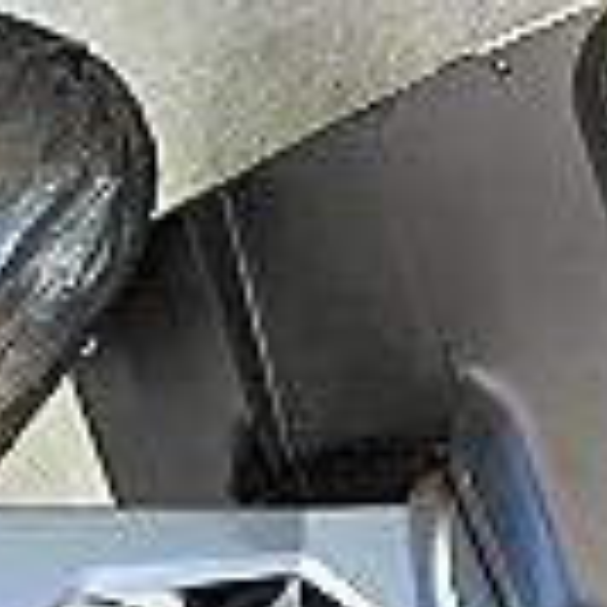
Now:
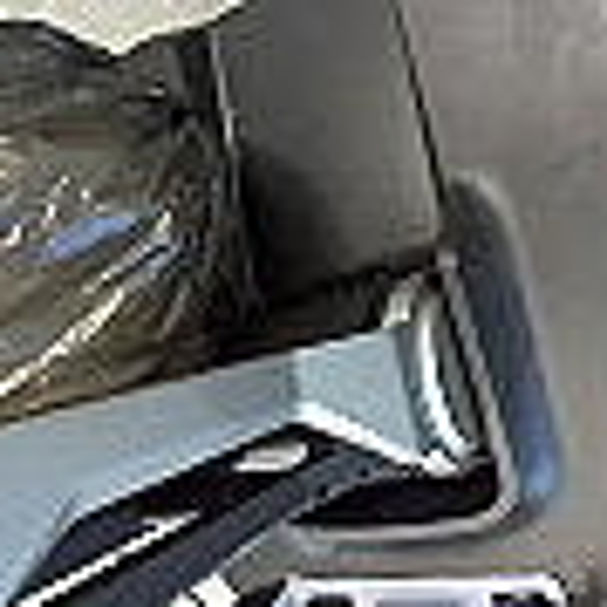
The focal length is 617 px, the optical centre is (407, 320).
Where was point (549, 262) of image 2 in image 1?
[564, 460]
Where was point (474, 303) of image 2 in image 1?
[491, 502]
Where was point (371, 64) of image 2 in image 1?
[380, 236]
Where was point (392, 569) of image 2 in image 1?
out of view
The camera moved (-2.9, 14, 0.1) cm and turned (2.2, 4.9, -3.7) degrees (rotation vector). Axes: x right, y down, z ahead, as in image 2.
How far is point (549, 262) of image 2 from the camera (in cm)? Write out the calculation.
Match in image 1: (564, 460)
Lens distortion: small
Without the rotation = (564, 460) rotated by (-2.2, -4.9, 3.7) degrees = (500, 491)
Parallax in y = 491 - 262 = 229 px
Pixels from centre = 491 - 320 = 171 px
Depth = (focal length * move down - pixels from centre * move ahead) / parallax = (617 * 14 - 171 * 0.1) / 229 = (8638 - 17.1) / 229 = 8620.9 / 229 = 37.6 cm
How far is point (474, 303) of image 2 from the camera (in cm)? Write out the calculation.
Match in image 1: (491, 502)
Lens distortion: small
Without the rotation = (491, 502) rotated by (-2.2, -4.9, 3.7) degrees = (426, 530)
Parallax in y = 530 - 303 = 227 px
Pixels from centre = 530 - 320 = 210 px
Depth = (focal length * move down - pixels from centre * move ahead) / parallax = (617 * 14 - 210 * 0.1) / 227 = (8638 - 21) / 227 = 8617 / 227 = 38.0 cm
